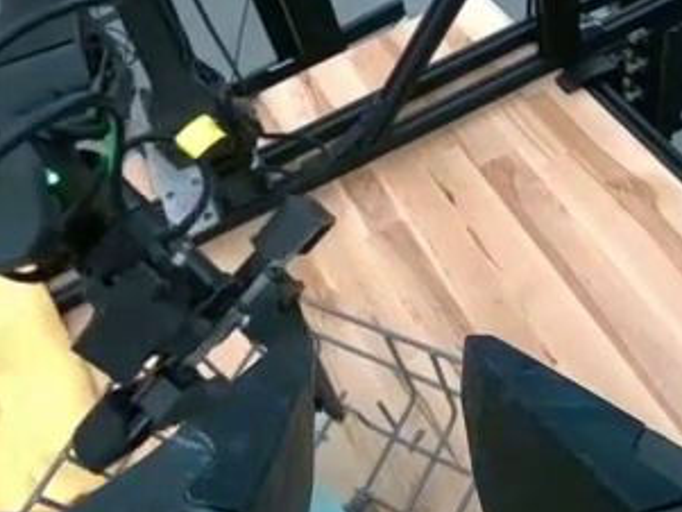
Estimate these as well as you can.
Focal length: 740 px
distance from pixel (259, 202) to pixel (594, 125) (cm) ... 35.1
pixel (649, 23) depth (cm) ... 80.6
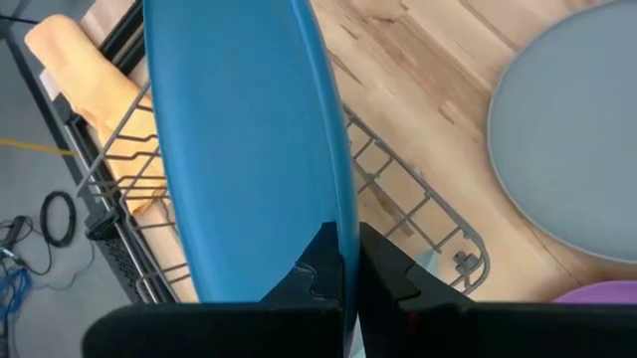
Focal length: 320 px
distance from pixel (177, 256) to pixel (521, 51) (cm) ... 57.6
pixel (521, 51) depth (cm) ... 37.7
